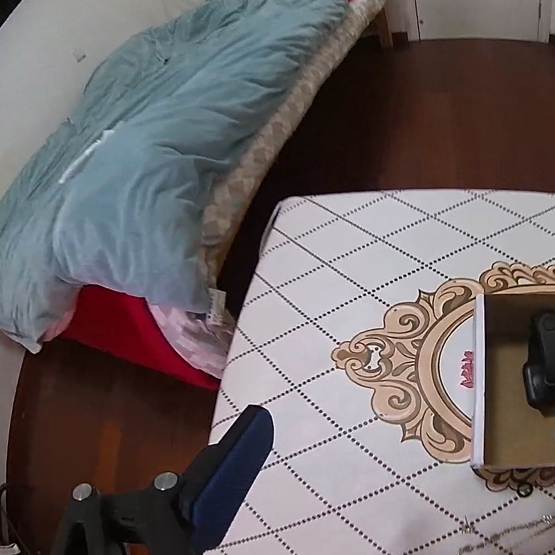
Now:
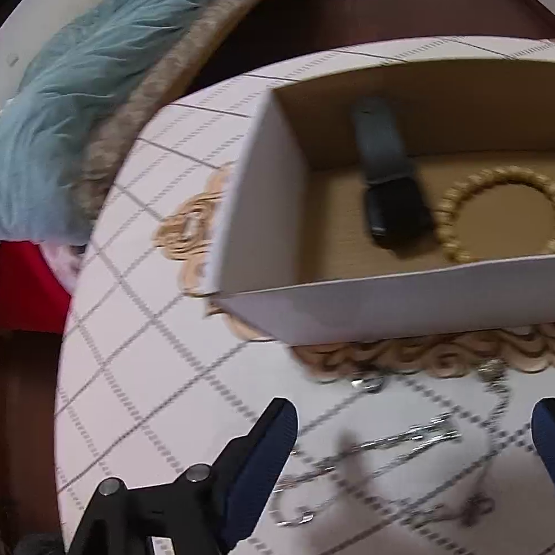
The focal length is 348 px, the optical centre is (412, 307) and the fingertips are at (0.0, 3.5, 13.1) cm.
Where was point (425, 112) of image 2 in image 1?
out of view
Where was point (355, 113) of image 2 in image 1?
[540, 324]
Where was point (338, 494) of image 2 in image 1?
[497, 554]
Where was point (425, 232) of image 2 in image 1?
out of view
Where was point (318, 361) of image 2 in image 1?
[492, 478]
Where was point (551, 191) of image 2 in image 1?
out of view
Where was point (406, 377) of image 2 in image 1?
[543, 488]
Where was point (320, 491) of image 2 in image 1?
[486, 553]
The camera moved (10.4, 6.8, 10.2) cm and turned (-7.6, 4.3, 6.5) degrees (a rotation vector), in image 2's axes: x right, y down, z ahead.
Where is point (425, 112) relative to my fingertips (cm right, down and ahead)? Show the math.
Same point in image 1: out of view, so can't triangulate
Depth ≈ 17.1 cm
Right of the camera ≈ 0.7 cm
Down from the camera ≈ -10.8 cm
Offset = (right, down, depth) − fingertips = (0.7, -10.8, 17.1) − (0.0, 3.5, 13.1) = (0.7, -14.3, 4.0) cm
If I closed now, would that point be between the fingertips? no
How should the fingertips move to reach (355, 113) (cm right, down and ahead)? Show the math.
Same point in image 1: (540, 324)
Lens distortion: too large to triangulate
Depth ≈ 15.0 cm
Right of the camera ≈ -2.8 cm
Down from the camera ≈ -9.5 cm
Offset = (right, down, depth) − fingertips = (-2.8, -9.5, 15.0) − (0.0, 3.5, 13.1) = (-2.8, -13.0, 1.9) cm
If I closed now, would that point be between the fingertips? no
